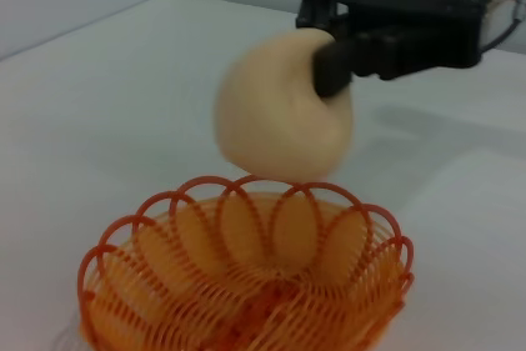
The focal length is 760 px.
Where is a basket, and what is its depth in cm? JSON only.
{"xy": [245, 302], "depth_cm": 36.4}
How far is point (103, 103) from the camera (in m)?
0.61
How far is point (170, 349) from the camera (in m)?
0.33
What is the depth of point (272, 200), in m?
0.41
